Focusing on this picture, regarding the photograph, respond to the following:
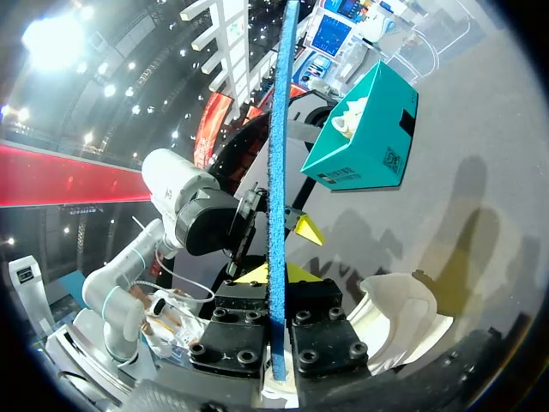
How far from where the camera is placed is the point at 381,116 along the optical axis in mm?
300

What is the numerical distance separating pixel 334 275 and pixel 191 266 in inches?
102.91

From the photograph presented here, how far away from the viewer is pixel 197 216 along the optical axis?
18.0 centimetres

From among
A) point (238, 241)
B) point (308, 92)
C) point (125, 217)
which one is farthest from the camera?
point (125, 217)

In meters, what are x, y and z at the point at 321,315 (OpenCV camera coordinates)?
(0.019, 0.051, 0.066)

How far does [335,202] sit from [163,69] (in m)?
6.44

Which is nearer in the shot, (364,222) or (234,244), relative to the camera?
(234,244)

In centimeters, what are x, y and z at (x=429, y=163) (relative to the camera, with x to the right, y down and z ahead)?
(27.4, -6.2, 24.2)

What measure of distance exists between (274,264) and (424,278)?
23.1 cm

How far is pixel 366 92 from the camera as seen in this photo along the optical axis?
44.7 cm

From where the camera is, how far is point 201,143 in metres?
6.15

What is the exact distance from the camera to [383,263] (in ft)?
0.85

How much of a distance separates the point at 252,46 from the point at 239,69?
4.451ft

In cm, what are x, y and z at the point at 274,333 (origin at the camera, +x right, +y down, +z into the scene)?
(-0.2, 6.2, 6.6)

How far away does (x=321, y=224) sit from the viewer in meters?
0.61

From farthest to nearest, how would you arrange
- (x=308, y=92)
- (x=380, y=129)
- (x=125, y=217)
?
(x=125, y=217) > (x=308, y=92) > (x=380, y=129)

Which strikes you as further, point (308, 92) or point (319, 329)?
point (308, 92)

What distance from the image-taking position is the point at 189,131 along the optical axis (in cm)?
625.1

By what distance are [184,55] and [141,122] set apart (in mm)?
2648

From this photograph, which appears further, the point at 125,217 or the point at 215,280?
the point at 125,217

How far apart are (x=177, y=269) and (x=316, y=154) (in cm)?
271.2

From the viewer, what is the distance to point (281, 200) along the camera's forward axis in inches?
2.89

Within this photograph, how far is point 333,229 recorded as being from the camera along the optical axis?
1.668 ft
